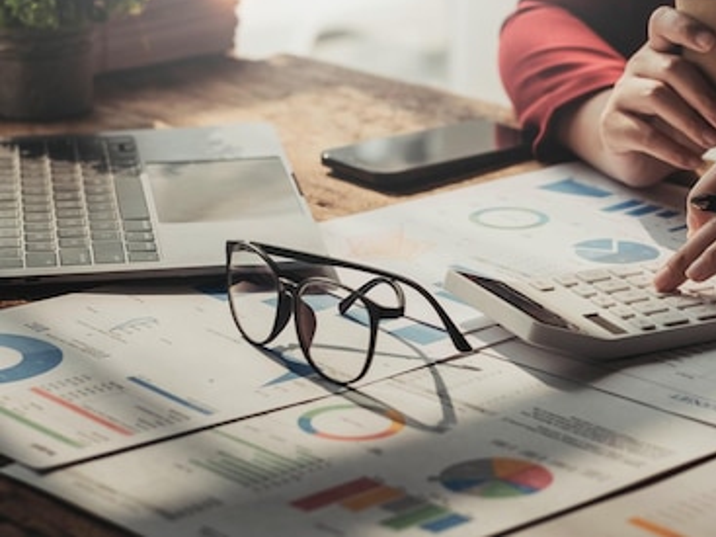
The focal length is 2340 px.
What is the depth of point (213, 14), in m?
1.929
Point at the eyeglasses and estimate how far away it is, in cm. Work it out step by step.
Position in the image: (320, 305)
Edges: (227, 280), (469, 344)
Size in pixels = √((469 - 227)² + (344 - 280)²) = 250 px
True size ≈ 13.8 cm
Distance = focal length × true size / size in pixels = 2340 × 13.8 / 250 = 129.2 cm
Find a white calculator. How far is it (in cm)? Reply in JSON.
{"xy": [621, 309], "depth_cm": 128.2}
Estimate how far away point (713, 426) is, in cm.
116.0
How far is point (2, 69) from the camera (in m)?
1.718
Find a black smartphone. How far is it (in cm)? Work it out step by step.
Position in the image: (430, 155)
Edges: (324, 165), (529, 143)
Size in pixels = √((529 - 324)² + (165 - 143)²) = 206 px
True size ≈ 14.3 cm
Distance = focal length × true size / size in pixels = 2340 × 14.3 / 206 = 162.4 cm
